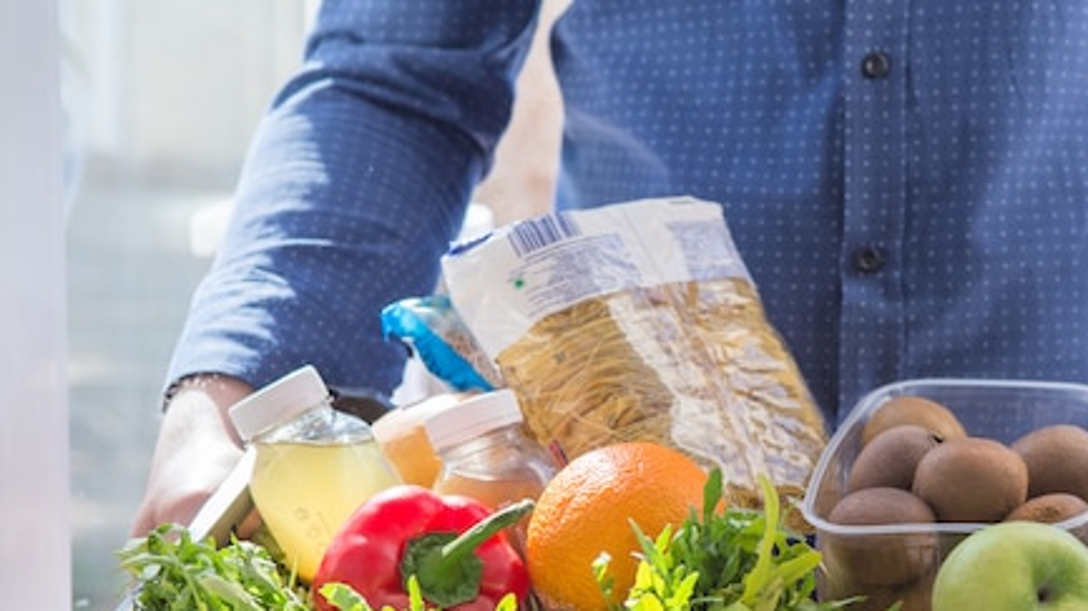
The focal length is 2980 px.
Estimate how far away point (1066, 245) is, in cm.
161.4
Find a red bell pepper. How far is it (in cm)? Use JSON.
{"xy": [428, 554], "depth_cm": 127.8}
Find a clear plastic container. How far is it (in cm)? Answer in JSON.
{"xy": [941, 539], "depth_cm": 131.3}
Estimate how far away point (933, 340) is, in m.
1.618
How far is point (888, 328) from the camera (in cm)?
161.5
